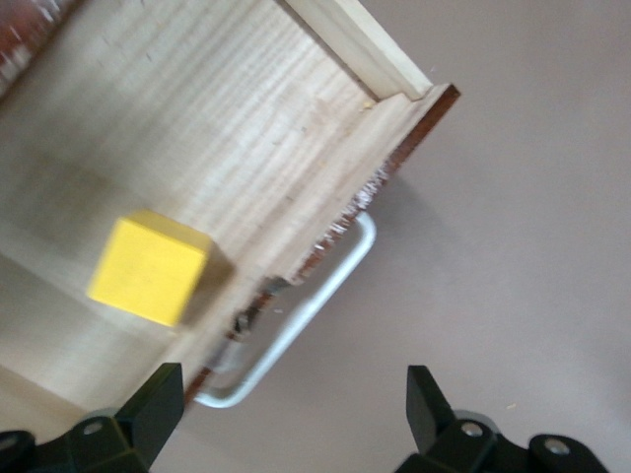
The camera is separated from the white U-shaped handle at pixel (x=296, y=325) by 25.5 cm.
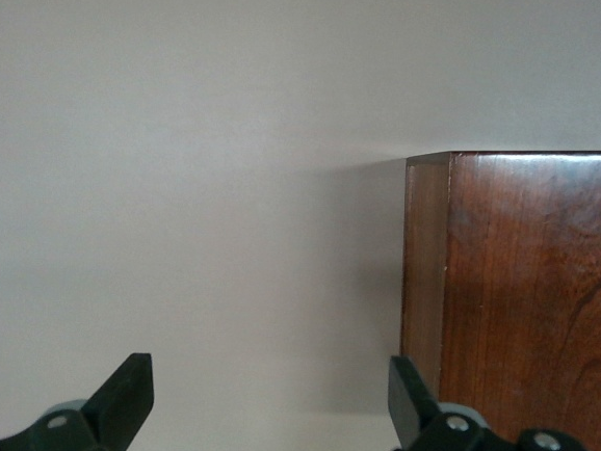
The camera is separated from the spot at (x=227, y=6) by 57.5 cm.
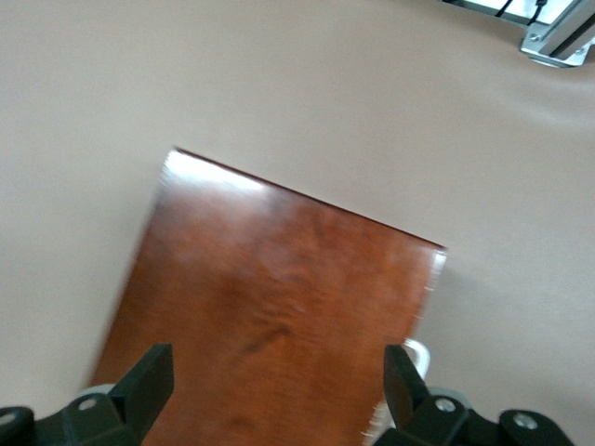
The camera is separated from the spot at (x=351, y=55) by 52.6 cm.
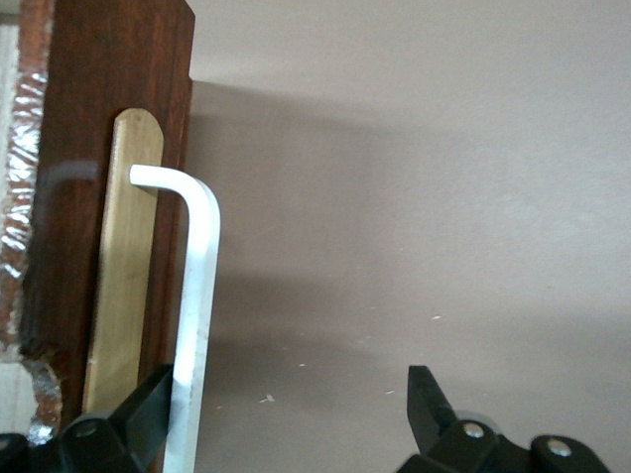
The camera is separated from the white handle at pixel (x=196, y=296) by 13.4 cm.
